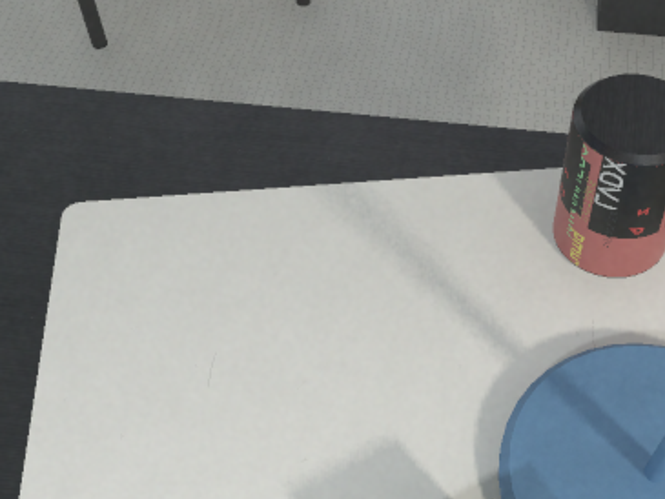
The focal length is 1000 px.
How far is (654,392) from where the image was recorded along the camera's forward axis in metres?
0.547

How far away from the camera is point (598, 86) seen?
57.1cm

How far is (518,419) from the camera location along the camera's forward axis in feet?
1.780

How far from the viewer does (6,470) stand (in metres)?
0.567

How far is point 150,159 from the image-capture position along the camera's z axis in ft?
2.333

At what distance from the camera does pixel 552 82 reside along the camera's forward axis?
173.9 cm

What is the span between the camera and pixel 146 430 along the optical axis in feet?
1.889

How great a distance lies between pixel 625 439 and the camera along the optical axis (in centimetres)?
53.0
